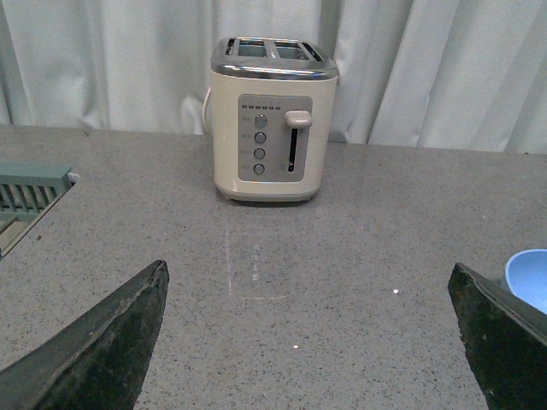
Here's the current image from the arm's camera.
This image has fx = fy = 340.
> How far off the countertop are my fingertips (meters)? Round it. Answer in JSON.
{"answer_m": 0.19}
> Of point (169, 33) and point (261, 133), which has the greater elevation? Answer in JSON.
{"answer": "point (169, 33)"}
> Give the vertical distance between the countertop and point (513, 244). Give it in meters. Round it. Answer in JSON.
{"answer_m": 0.00}
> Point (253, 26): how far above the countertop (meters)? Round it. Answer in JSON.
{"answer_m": 0.21}
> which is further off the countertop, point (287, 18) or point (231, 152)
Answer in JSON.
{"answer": "point (287, 18)"}
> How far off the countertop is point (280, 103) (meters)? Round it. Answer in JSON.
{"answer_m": 0.15}
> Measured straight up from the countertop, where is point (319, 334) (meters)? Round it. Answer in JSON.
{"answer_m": 0.00}
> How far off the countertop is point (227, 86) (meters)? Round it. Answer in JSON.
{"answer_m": 0.17}
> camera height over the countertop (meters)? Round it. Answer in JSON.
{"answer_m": 0.26}
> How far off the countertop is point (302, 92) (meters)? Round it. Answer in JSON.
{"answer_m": 0.16}
